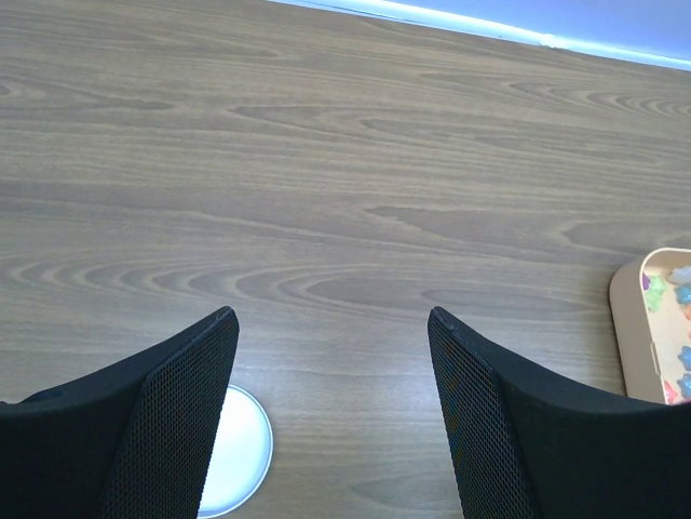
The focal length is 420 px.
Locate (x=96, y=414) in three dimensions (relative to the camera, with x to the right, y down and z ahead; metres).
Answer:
(-0.042, 0.025, 0.069)

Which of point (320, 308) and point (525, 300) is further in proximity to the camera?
point (525, 300)

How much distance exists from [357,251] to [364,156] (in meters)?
0.095

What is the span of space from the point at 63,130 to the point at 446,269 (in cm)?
34.9

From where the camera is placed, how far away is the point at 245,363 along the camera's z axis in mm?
315

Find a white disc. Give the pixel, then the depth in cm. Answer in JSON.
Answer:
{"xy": [239, 460], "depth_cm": 28.9}

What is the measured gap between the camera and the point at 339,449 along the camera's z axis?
304 millimetres

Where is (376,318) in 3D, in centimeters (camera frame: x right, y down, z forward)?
(2.2, 4.3, 34.1)

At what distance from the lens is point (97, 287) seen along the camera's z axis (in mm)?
318

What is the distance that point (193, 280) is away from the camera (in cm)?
33.0

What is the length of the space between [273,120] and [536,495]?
1.242ft

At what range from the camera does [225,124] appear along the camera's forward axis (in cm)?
38.2

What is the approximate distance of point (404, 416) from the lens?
0.319 meters

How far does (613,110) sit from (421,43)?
224mm

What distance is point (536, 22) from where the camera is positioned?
48.2 centimetres

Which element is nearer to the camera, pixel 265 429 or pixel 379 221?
pixel 265 429

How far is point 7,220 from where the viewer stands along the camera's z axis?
32.5 cm

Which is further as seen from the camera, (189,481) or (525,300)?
(525,300)
